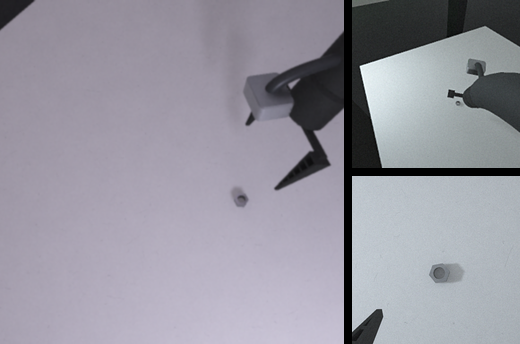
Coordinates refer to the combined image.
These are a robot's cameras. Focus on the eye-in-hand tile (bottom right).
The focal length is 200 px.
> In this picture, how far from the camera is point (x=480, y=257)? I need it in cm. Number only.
21.4
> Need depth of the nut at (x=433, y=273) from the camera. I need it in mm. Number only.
209
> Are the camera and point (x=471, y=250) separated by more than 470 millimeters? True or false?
false
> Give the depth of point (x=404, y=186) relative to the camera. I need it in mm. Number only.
235
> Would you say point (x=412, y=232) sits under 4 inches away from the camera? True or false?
false
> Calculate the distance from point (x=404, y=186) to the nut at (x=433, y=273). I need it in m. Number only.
0.109
